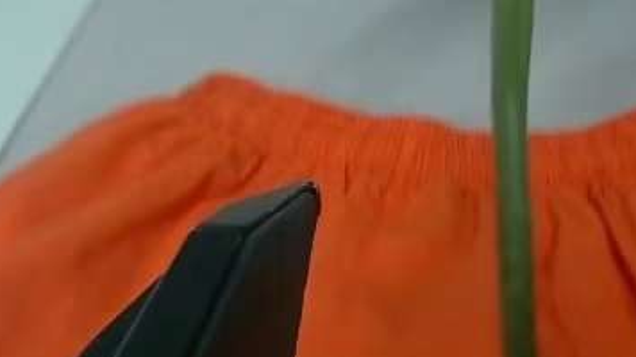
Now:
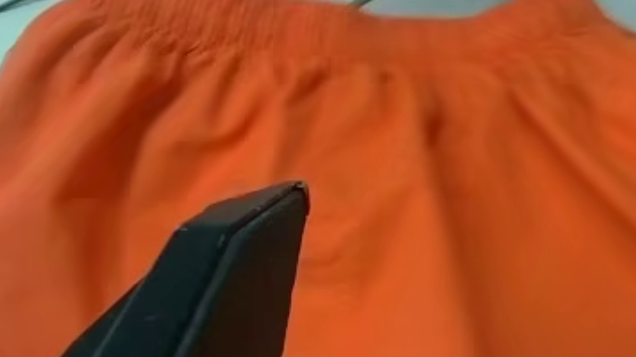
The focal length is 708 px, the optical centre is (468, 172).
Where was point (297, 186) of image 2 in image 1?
on the gripper
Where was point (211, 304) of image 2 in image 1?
on the gripper
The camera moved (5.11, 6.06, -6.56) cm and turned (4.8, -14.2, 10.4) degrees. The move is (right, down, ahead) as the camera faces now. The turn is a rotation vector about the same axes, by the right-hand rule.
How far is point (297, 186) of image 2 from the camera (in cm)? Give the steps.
Match in image 1: it moves with the camera, so can't triangulate
Estimated depth ≈ 10.2 cm
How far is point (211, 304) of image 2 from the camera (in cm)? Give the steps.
Match in image 1: it moves with the camera, so can't triangulate
Estimated depth ≈ 6.8 cm
